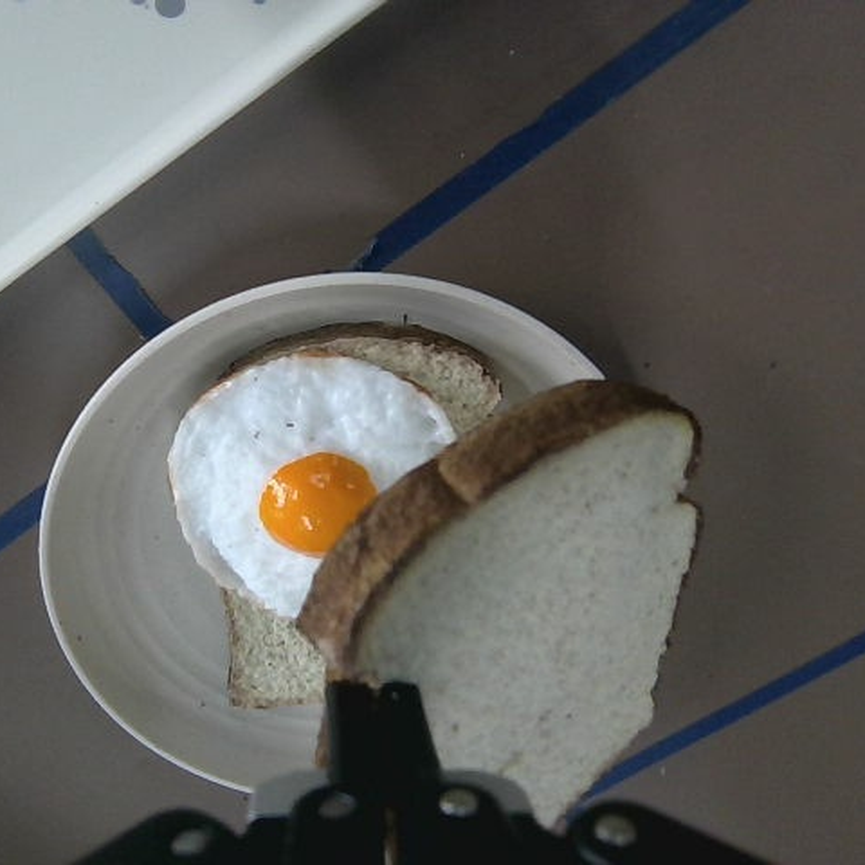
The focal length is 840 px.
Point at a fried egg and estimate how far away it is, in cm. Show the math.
Position in the image: (310, 489)
Opposite edges: (198, 561), (374, 365)
Size in the image = √((374 − 198)² + (561 − 365)²) = 263 px
Physical size ≈ 8.5 cm
Distance = focal length × physical size / size in the image = 840 × 8.5 / 263 = 27.1 cm
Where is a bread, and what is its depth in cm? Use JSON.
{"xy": [541, 595], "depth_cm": 17.7}
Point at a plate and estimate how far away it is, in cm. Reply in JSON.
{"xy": [98, 575], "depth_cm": 28.0}
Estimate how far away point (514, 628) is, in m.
0.18
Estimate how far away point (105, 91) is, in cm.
23.0
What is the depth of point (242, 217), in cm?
24.7
